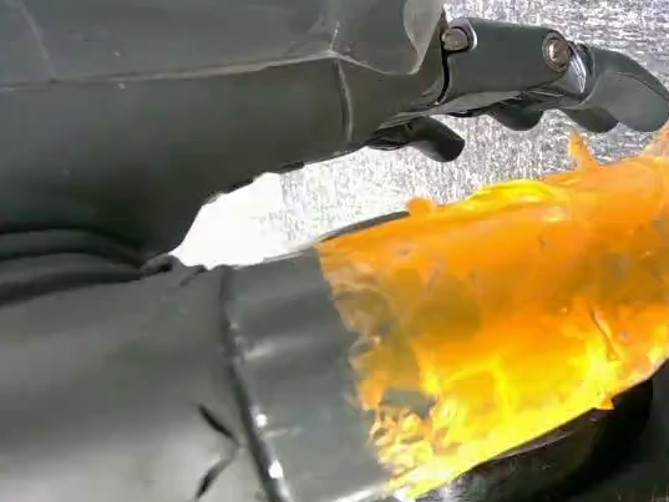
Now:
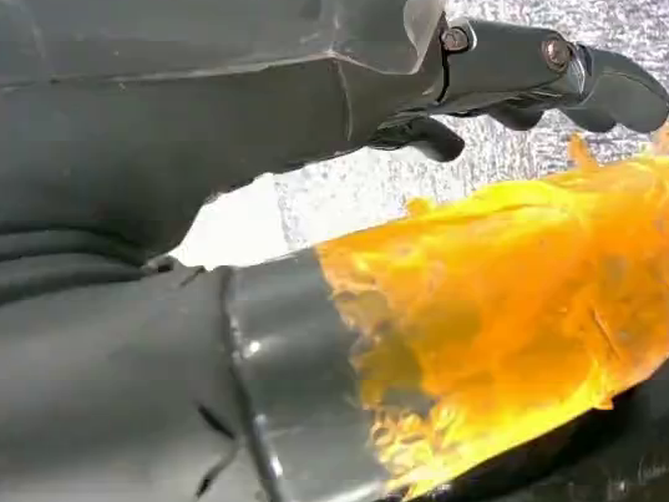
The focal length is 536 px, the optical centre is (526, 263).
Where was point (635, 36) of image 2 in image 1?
out of view
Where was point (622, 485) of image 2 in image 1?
out of view
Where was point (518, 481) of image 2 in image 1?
out of view
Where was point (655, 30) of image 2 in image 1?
out of view
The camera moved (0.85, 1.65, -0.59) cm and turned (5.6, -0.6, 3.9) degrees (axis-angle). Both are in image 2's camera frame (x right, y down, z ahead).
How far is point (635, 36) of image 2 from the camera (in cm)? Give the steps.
Same point in image 1: out of view, so can't triangulate
Depth by eye ≈ 64.7 cm
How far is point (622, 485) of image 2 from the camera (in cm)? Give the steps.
Same point in image 1: out of view, so can't triangulate
Depth by eye ≈ 12.2 cm
